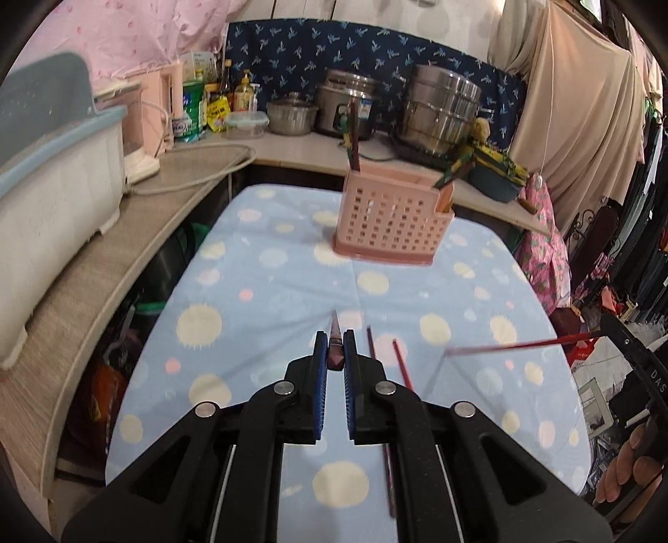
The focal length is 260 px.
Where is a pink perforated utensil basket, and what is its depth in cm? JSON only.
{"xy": [390, 221], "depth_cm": 38.6}
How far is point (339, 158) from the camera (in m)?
0.696
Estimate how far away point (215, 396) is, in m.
0.225
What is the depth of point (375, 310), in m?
0.349
